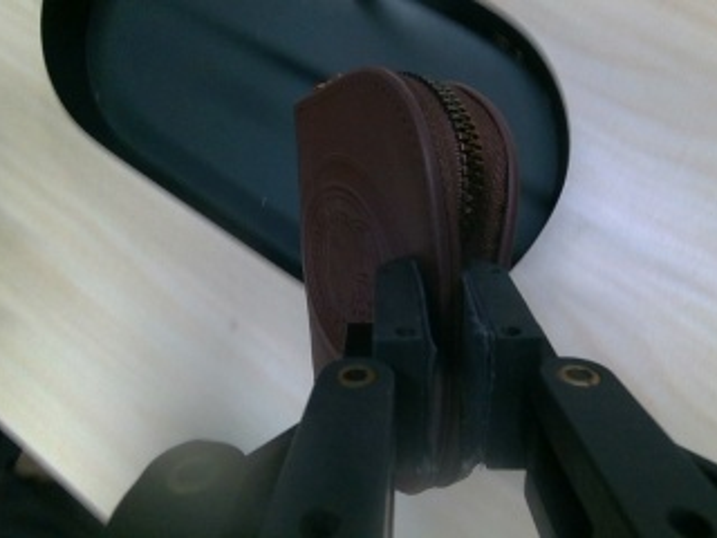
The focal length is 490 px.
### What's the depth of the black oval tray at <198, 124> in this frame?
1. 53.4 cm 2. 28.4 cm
2

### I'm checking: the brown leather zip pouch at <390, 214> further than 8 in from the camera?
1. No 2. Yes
1

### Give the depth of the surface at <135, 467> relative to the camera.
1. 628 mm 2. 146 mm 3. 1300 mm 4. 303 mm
4

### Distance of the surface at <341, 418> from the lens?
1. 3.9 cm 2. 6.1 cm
2

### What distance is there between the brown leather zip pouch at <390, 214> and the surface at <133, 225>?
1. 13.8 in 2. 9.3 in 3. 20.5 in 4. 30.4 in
2

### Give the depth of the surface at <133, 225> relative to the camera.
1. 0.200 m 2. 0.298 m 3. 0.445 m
2

